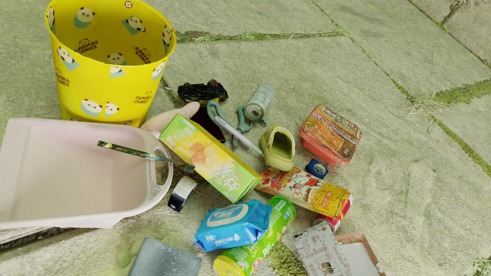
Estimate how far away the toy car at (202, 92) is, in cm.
97.2
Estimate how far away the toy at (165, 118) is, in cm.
81.6
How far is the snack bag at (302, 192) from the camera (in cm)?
83.7
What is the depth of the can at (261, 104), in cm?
101.6
